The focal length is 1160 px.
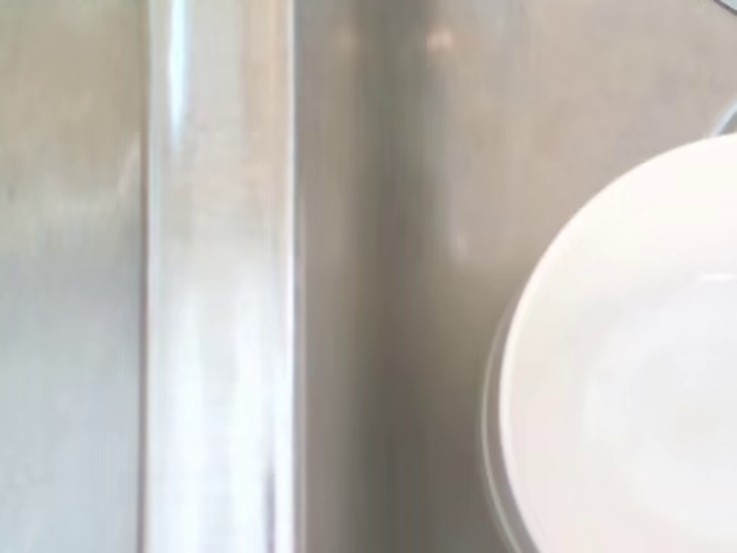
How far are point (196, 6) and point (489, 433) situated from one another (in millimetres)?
149

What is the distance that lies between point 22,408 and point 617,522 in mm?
214

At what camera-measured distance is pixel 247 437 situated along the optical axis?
0.213 meters

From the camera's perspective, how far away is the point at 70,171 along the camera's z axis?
0.425 m

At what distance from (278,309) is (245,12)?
0.185 feet

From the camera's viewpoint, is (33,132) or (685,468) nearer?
(685,468)

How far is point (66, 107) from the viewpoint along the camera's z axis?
1.405 feet

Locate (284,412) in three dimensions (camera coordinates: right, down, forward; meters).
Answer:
(-0.016, 0.025, 0.214)

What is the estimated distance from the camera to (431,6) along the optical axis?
42.7cm

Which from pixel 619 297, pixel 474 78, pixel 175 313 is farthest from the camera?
pixel 474 78

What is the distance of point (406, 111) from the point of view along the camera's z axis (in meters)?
0.422

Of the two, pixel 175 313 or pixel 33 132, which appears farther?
pixel 33 132

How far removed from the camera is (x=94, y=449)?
0.412m

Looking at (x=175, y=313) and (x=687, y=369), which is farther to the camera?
(x=687, y=369)

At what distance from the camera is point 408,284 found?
0.414 m

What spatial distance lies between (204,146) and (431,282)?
20.1 cm

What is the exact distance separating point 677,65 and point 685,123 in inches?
0.84

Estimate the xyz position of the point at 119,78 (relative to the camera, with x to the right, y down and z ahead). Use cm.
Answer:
(-8.8, -7.0, 42.9)

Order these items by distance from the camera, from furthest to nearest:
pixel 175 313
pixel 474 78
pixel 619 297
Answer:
pixel 474 78 → pixel 619 297 → pixel 175 313

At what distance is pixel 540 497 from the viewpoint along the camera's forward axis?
311mm

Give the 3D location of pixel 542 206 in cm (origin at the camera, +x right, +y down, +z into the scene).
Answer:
(6.2, -2.5, 41.6)

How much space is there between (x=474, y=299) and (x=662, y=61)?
0.110 m

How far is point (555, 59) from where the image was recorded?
0.423m
